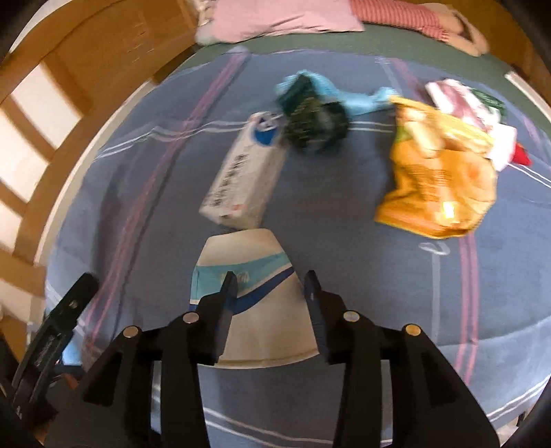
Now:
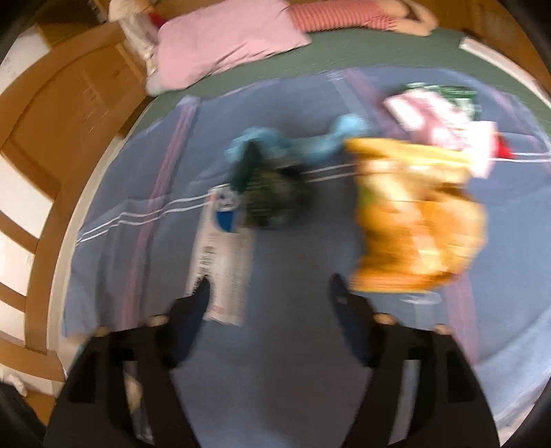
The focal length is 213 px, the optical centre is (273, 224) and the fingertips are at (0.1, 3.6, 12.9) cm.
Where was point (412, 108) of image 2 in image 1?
[448, 96]
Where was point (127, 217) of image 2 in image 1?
[158, 133]
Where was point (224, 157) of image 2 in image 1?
[272, 91]
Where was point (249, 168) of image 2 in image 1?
[299, 95]
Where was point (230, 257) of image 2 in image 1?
[261, 167]
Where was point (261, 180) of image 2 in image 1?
[310, 105]
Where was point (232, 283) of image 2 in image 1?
[257, 186]
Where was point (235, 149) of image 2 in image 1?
[286, 82]
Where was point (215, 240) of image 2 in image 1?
[250, 151]
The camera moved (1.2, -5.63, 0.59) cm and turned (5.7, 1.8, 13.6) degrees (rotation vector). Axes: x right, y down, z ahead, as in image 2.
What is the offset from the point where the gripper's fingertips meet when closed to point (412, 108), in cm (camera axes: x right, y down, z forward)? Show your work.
In image 1: (448, 96)
Lens distortion: too large to triangulate
Estimated depth ≈ 16.7 cm
Right of the camera ≈ 15.1 cm
Down from the camera ≈ -12.5 cm
From the fingertips = (right, down, depth) − fingertips = (15.1, -12.5, 16.7) − (0.1, 3.6, 12.9) = (15.0, -16.1, 3.8) cm
Between the fingers? no
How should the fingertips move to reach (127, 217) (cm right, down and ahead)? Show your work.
In image 1: (158, 133)
Lens distortion: too large to triangulate
Estimated depth ≈ 27.0 cm
Right of the camera ≈ -22.2 cm
Down from the camera ≈ -1.0 cm
From the fingertips = (right, down, depth) − fingertips = (-22.2, -1.0, 27.0) − (0.1, 3.6, 12.9) = (-22.3, -4.6, 14.1) cm
Between the fingers? no
